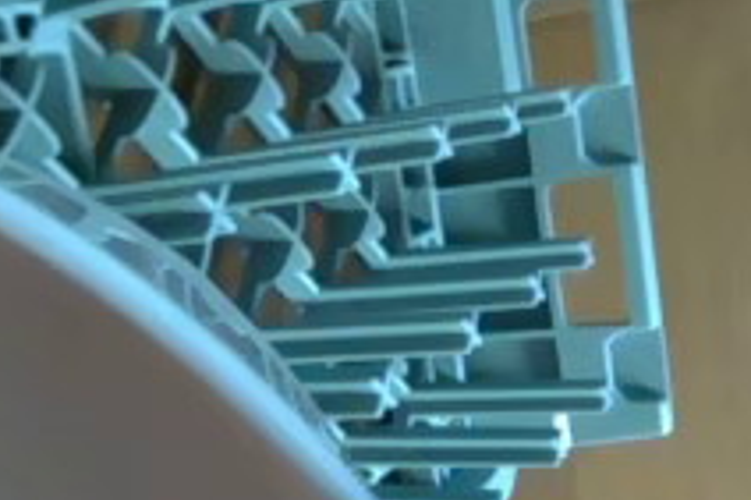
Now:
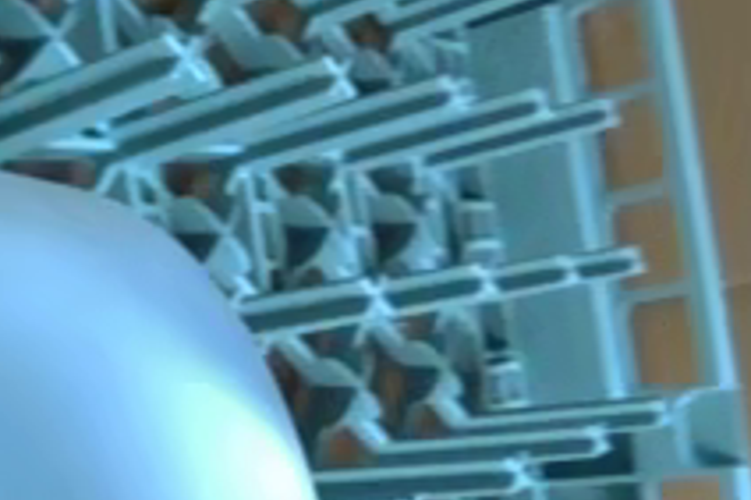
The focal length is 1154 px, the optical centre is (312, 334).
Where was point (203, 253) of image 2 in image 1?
out of view
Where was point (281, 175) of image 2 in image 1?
out of view
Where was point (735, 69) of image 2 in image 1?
out of view
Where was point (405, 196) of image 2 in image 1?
out of view
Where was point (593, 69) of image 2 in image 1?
out of view
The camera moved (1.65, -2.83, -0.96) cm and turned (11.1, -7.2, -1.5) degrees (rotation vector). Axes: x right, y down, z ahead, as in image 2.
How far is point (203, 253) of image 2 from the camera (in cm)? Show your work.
Same point in image 1: out of view, so can't triangulate
Estimated depth ~ 34.0 cm
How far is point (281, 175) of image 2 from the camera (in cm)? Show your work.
Same point in image 1: out of view, so can't triangulate
Estimated depth ~ 38.2 cm
